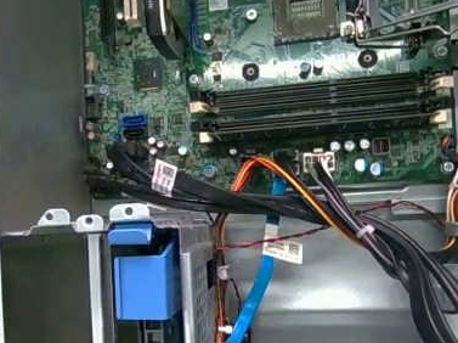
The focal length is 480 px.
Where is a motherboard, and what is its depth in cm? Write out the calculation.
Position in the image: (229, 46)
Edges: (85, 52), (454, 52)
Size in pixels = 454 - 85 = 369 px
True size ≈ 24.6 cm
Depth = focal length × true size / size in pixels = 480 × 24.6 / 369 = 32.0 cm
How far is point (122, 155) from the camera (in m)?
0.290
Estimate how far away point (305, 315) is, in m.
0.338
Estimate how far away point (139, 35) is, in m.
0.347
